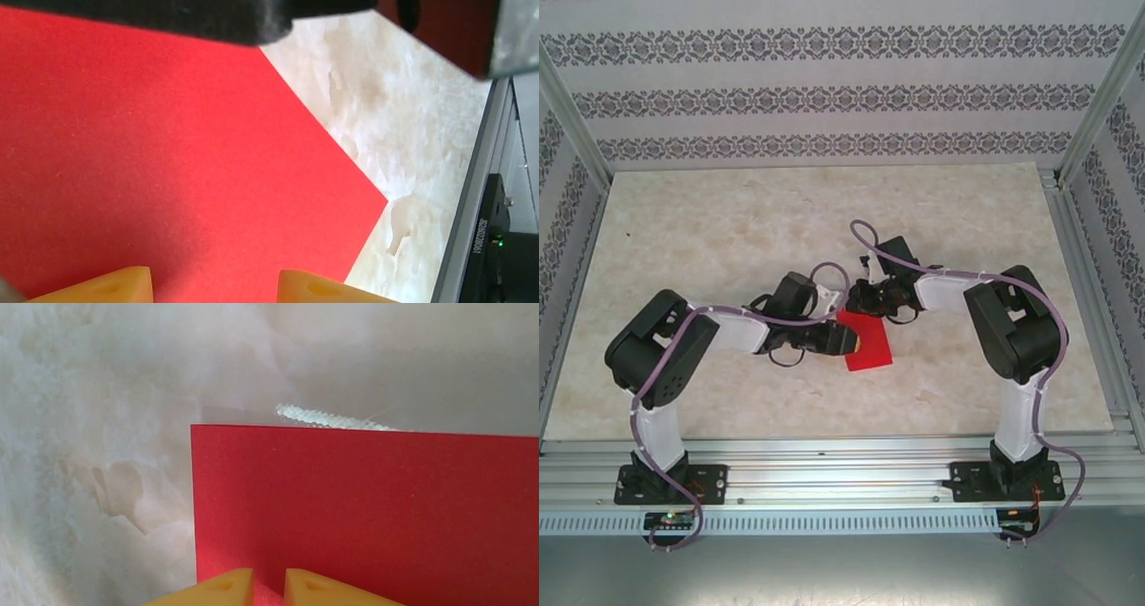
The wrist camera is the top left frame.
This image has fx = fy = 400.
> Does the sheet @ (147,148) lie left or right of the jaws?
left
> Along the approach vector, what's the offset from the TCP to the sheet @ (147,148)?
2.5 cm
